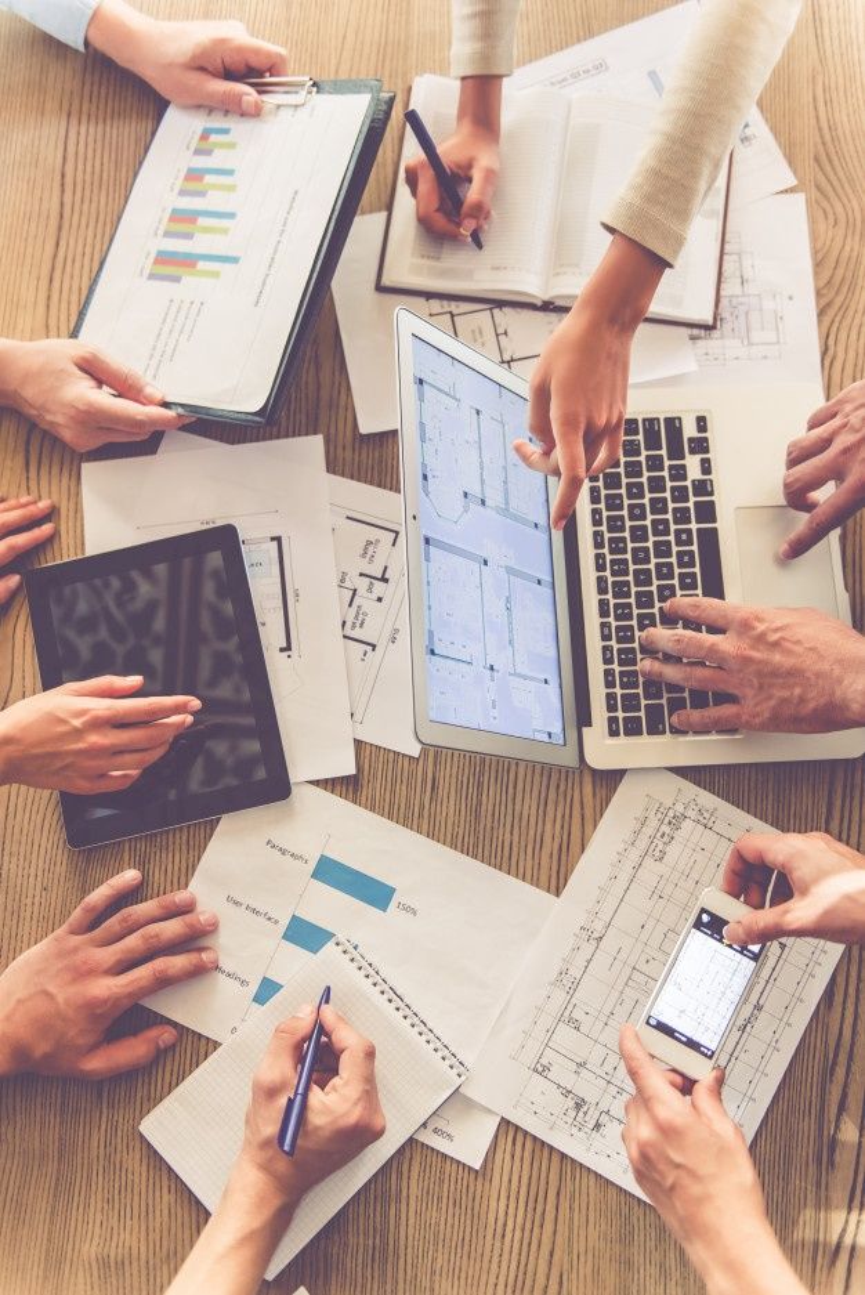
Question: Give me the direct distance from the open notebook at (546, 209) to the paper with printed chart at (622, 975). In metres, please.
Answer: 0.556

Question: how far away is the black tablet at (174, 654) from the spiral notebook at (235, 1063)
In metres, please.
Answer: 0.287

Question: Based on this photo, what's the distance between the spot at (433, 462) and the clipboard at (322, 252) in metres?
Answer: 0.213

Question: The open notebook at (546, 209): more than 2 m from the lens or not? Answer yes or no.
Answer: No

